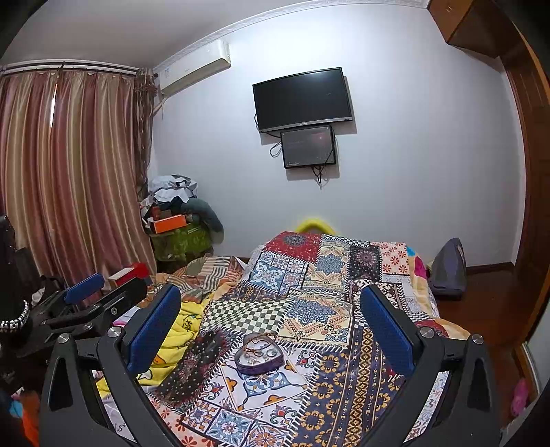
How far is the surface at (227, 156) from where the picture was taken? About 1792mm.
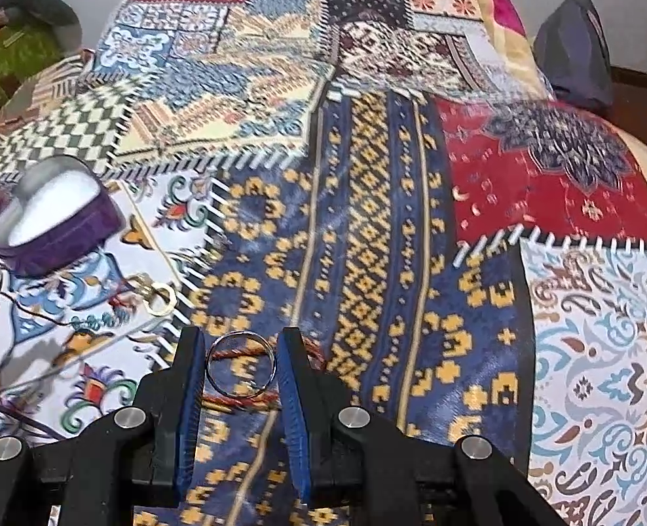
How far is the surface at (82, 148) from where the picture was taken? About 313mm.
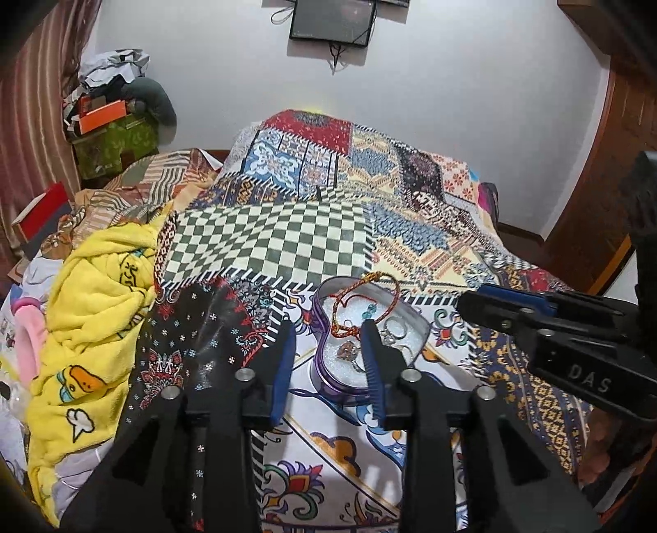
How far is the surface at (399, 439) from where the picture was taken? About 145mm.
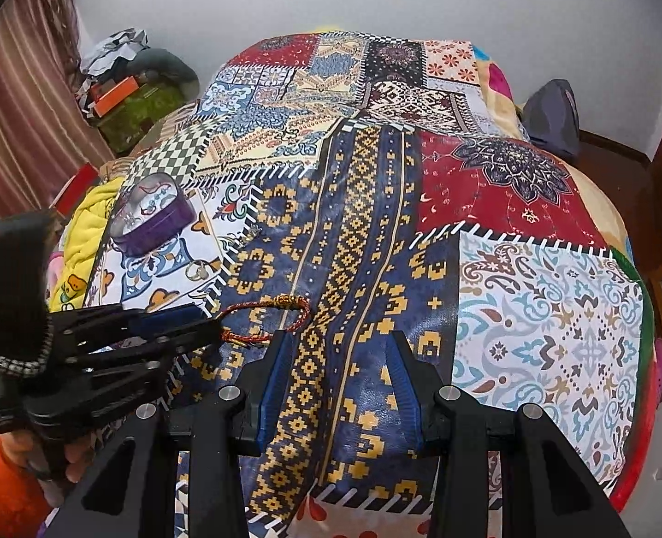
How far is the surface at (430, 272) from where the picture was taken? About 147mm.
